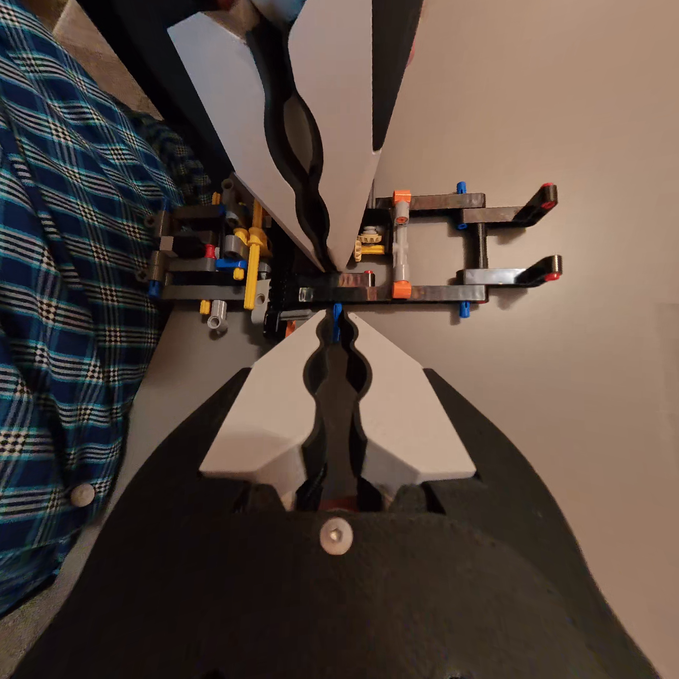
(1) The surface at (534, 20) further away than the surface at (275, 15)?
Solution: yes
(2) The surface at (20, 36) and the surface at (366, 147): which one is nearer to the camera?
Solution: surface at (366, 147)
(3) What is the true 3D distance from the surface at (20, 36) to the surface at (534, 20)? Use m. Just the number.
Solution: 0.270
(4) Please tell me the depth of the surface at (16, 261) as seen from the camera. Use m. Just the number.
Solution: 0.106
